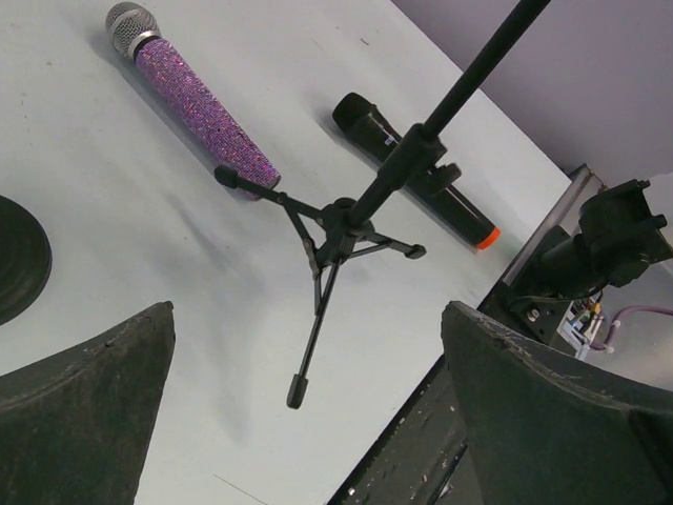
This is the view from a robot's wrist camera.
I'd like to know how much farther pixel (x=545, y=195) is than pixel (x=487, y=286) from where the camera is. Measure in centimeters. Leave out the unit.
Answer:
15.5
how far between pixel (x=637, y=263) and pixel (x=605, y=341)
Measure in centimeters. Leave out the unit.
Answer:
14.6
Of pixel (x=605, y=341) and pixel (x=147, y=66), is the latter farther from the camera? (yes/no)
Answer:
no
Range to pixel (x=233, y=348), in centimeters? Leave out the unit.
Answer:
36.1
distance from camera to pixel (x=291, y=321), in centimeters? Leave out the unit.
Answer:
39.7
